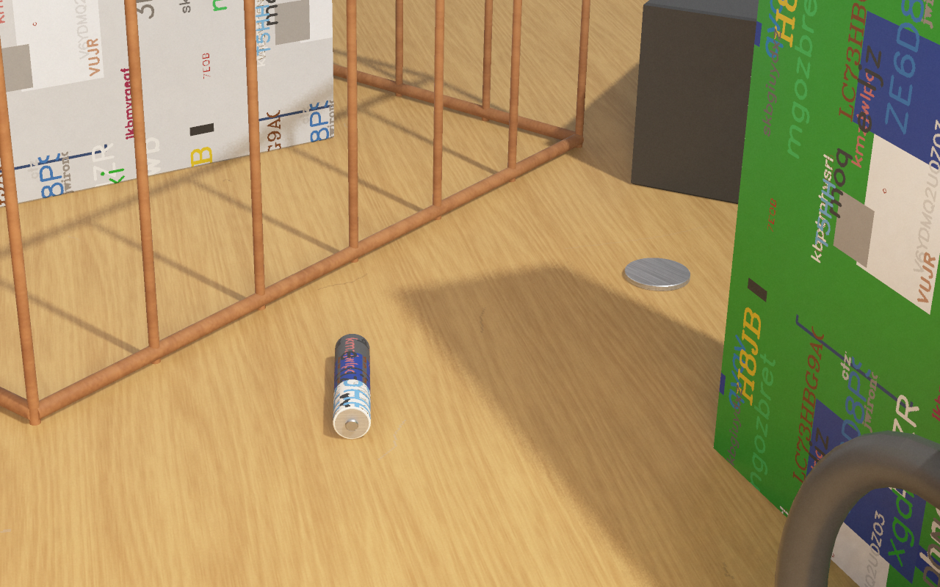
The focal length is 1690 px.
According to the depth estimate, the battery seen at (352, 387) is 47.7 centimetres from the camera.
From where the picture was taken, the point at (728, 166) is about 62.2 centimetres away.
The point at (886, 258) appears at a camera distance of 38.2 centimetres.
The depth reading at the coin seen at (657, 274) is 56.7 centimetres.
